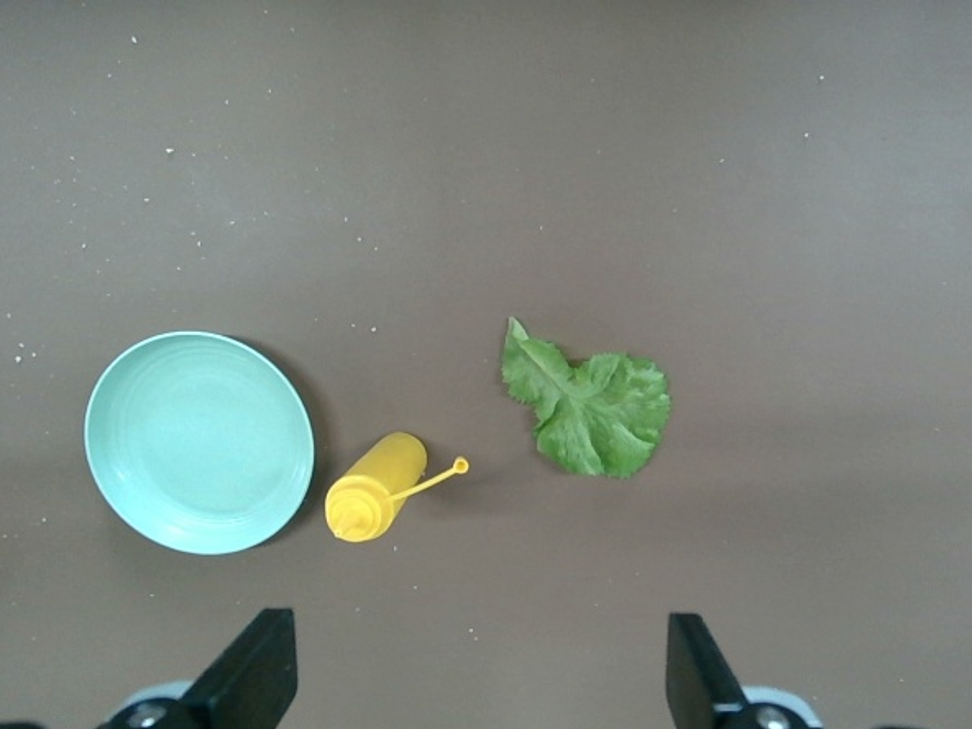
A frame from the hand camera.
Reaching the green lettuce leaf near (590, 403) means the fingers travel 2.6 inches right, 0.4 inches up and 15.4 inches forward.
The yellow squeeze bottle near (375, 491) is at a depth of 16.7 inches.
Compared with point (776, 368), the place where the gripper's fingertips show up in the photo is lower.
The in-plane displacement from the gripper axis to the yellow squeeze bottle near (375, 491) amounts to 3.5 inches left and 1.3 inches down.
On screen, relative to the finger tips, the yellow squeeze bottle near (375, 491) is higher.
